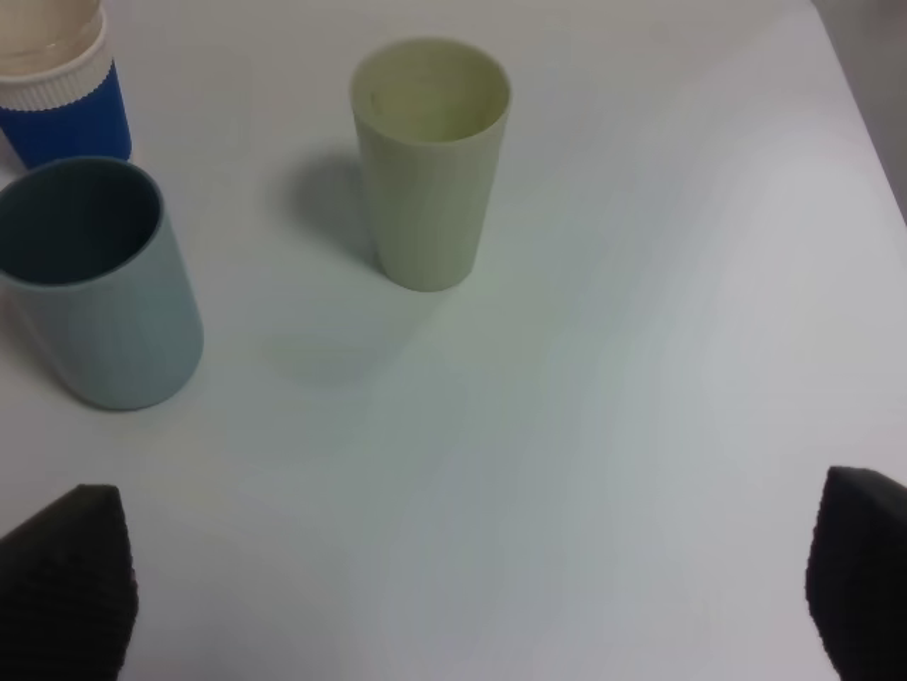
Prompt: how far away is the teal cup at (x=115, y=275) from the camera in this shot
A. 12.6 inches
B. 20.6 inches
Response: A.

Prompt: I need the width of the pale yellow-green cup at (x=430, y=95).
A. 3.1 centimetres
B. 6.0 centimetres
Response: B.

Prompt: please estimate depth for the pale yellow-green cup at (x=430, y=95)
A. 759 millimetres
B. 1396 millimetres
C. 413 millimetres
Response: C.

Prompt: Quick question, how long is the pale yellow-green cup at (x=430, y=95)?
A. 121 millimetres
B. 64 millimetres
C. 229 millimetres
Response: A.

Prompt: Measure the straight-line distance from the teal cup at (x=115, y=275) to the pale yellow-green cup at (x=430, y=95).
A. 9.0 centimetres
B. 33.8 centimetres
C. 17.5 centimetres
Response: C.

